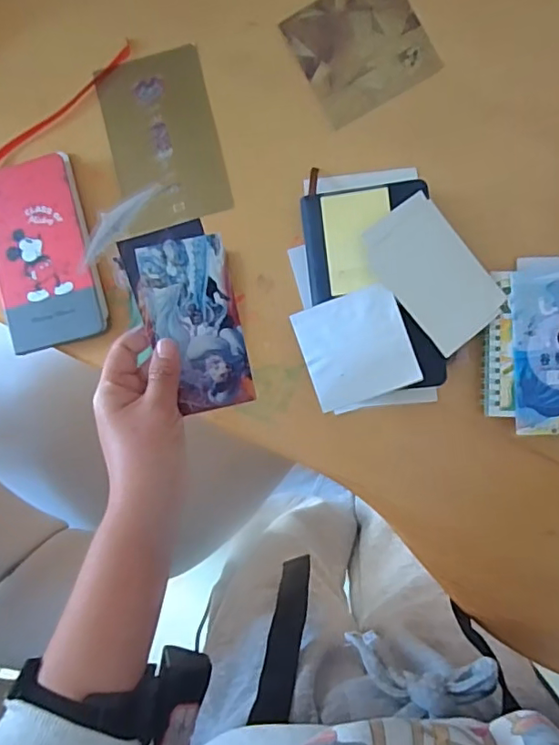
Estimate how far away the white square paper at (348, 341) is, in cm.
41.8
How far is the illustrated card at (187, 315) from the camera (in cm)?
36.5
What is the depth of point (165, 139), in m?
0.45
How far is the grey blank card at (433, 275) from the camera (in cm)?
41.6
